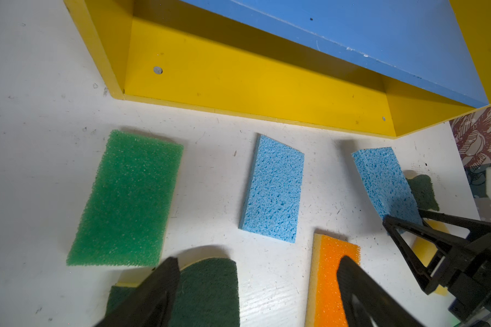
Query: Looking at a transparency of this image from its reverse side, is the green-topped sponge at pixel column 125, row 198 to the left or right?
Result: Right.
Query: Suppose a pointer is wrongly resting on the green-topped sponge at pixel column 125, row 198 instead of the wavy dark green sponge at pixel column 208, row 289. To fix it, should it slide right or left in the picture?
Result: Right.
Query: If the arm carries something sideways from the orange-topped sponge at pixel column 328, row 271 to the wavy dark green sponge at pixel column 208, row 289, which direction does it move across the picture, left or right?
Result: Left.
